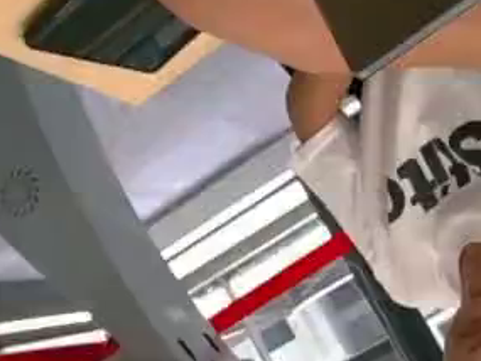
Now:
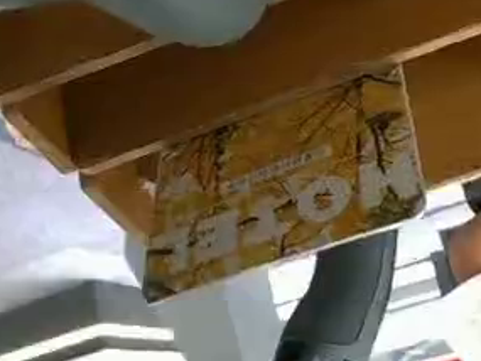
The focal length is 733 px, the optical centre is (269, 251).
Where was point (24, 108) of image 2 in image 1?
out of view
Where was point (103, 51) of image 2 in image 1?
out of view
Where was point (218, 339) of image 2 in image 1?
[98, 272]
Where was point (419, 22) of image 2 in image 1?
out of view
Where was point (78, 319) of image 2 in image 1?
out of view
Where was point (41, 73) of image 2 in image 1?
out of view
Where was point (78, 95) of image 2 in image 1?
out of view
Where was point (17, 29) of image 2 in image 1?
out of view
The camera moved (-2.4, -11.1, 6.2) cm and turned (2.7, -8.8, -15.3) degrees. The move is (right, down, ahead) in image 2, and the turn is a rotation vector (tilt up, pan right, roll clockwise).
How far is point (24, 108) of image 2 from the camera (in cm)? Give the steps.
In image 1: out of view, so can't triangulate
Depth: about 14.9 cm
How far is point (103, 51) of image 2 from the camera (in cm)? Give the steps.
In image 1: out of view, so can't triangulate
Depth: about 13.8 cm
